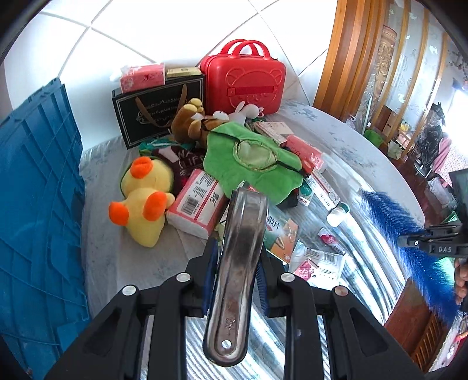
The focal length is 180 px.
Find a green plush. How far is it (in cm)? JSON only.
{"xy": [239, 155], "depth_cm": 36.1}
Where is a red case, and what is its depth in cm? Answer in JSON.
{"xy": [252, 78], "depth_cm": 47.6}
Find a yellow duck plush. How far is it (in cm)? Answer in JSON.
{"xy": [146, 184], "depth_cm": 29.4}
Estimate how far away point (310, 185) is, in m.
0.393
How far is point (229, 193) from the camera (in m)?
0.327
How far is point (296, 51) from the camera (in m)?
0.614
